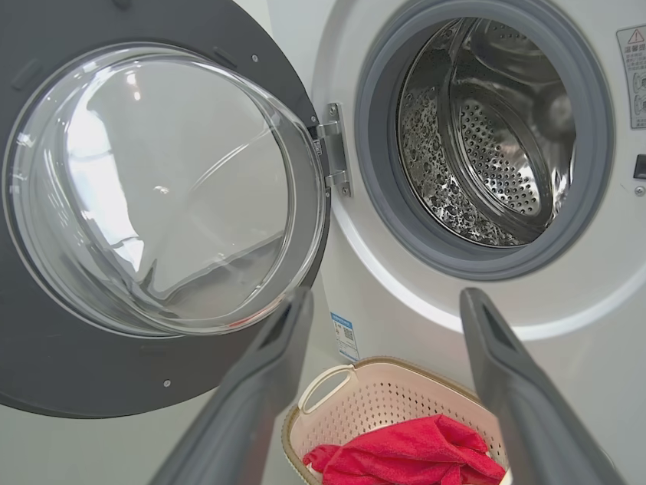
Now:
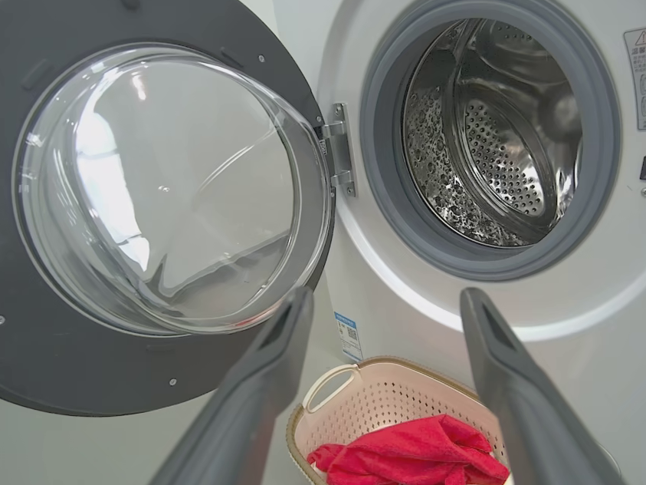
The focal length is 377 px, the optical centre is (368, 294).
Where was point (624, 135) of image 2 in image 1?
[617, 134]
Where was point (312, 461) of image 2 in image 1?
[307, 462]
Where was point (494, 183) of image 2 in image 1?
[490, 183]
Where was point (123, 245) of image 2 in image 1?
[118, 247]
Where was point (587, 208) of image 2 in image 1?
[581, 207]
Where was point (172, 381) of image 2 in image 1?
[166, 383]
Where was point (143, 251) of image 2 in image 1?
[137, 253]
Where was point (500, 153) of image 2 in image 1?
[495, 152]
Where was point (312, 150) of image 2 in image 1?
[306, 150]
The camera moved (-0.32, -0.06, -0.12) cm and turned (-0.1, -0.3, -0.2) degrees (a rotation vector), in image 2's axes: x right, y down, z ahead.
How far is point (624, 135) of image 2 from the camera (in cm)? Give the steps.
Same point in image 1: (617, 134)
Lens distortion: small
With the camera's turn undone = (617, 134) rotated by (0.1, 0.3, 0.2) degrees = (621, 134)
Shift in x = 621 − 624 = -3 px, too small to triangulate
Depth ≈ 31.2 cm
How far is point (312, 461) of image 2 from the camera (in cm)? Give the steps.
Same point in image 1: (307, 462)
Lens distortion: small
With the camera's turn undone = (307, 462) rotated by (0.1, 0.3, 0.2) degrees = (308, 461)
Shift in x = 308 − 312 = -4 px, too small to triangulate
Depth ≈ 52.3 cm
